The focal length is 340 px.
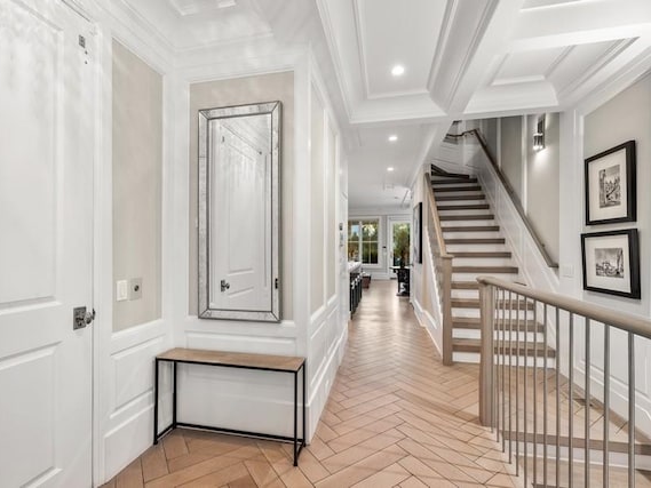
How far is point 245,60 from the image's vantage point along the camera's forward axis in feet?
7.10

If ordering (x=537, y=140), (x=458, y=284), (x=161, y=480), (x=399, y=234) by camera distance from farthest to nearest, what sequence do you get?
(x=399, y=234) > (x=458, y=284) > (x=537, y=140) > (x=161, y=480)

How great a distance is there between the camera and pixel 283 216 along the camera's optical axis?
216cm

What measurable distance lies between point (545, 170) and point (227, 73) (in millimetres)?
3322

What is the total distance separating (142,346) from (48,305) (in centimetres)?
63

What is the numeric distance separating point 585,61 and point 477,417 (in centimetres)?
275

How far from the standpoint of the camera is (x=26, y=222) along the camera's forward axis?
138 cm

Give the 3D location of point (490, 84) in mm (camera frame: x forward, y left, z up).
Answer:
(2923, -1405, 1369)

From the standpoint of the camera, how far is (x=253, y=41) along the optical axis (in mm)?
2129

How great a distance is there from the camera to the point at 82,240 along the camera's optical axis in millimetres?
1621

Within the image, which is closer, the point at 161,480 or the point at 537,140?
the point at 161,480

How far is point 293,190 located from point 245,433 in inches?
61.4

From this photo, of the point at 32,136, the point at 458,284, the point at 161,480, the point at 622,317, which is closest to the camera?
the point at 622,317

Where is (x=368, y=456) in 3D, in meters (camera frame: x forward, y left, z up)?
(2.01, -0.26, -1.25)

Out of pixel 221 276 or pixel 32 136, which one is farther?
pixel 221 276

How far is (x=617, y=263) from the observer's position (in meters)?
2.52

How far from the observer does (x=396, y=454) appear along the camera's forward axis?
2039 mm

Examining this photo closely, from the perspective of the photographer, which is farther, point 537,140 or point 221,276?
point 537,140

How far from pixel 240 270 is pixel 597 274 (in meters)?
2.76

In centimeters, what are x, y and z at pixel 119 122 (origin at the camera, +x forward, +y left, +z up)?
(183, 112, 66)

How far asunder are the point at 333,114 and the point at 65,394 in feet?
8.96

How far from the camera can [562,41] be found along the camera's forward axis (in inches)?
83.6

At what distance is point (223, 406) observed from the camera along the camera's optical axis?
7.08ft
